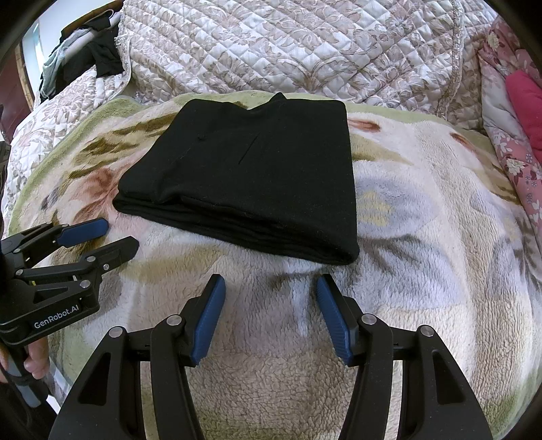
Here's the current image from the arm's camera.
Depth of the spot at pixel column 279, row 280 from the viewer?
12.1 cm.
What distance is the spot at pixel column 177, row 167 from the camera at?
16.0 cm.
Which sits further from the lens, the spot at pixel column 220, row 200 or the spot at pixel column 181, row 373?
The spot at pixel column 220, row 200.
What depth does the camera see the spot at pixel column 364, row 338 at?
6.6 cm.
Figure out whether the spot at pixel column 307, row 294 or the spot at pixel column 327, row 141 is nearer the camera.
The spot at pixel column 307, row 294.
